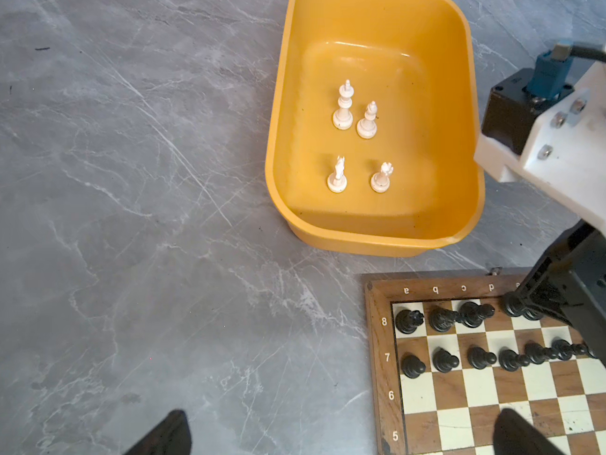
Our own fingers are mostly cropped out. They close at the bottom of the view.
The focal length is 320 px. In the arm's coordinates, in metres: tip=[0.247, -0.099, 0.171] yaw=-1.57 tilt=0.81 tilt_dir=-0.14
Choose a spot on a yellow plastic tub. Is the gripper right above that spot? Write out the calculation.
Yellow plastic tub: pixel (372, 30)
Where the gripper would land: (311, 391)
Gap right in the image ≈ 0.053 m
Gap up in the image ≈ 0.324 m
Image right, in the arm's axes = (cos(yaw), sin(yaw)) = (cos(-1.57), sin(-1.57)) = (0.001, -1.000)
Image up, in the arm's axes = (-sin(yaw), cos(yaw)) = (1.000, 0.001)
Move = gap right · image right + gap up · image up = 0.053 · (0.001, -1.000) + 0.324 · (1.000, 0.001) = (0.324, -0.053) m
Target = tip + move = (0.247, -0.099) + (0.324, -0.053) = (0.571, -0.152) m
Length of the move = √(0.324² + (-0.053)²) = 0.328 m
Lined up (within 0.02 m)? 0.328 ≥ 0.02, so no
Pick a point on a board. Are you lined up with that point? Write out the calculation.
Board: pixel (600, 421)
Where the gripper would land: (311, 391)
Gap right in the image ≈ 0.230 m
Gap up in the image ≈ -0.024 m
Image right, in the arm's axes = (cos(yaw), sin(yaw)) = (cos(-1.57), sin(-1.57)) = (0.001, -1.000)
Image up, in the arm's axes = (-sin(yaw), cos(yaw)) = (1.000, 0.001)
Move = gap right · image right + gap up · image up = 0.230 · (0.001, -1.000) + (-0.024) · (1.000, 0.001) = (-0.024, -0.230) m
Target = tip + move = (0.247, -0.099) + (-0.024, -0.230) = (0.223, -0.329) m
Length of the move = √((-0.024)² + (-0.230)²) = 0.231 m
Lined up (within 0.02 m)? 0.231 ≥ 0.02, so no
